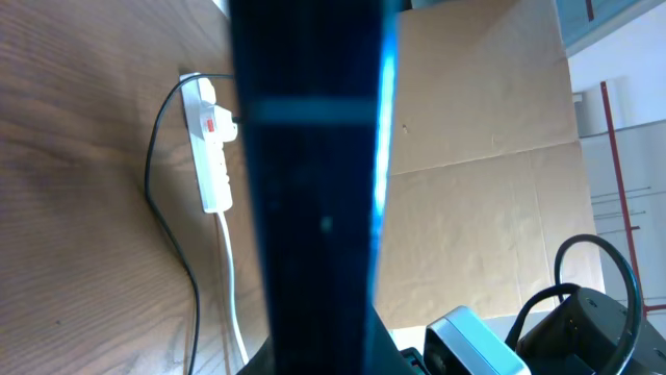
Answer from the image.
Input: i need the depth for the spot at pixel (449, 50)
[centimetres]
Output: 81.9 cm
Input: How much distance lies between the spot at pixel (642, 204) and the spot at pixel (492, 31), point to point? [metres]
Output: 2.749 m
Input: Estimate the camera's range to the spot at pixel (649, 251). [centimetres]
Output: 262.4 cm
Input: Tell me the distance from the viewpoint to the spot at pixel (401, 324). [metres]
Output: 0.907 m
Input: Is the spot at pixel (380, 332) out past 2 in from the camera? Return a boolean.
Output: True
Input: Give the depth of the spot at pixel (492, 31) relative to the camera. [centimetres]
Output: 80.0 cm
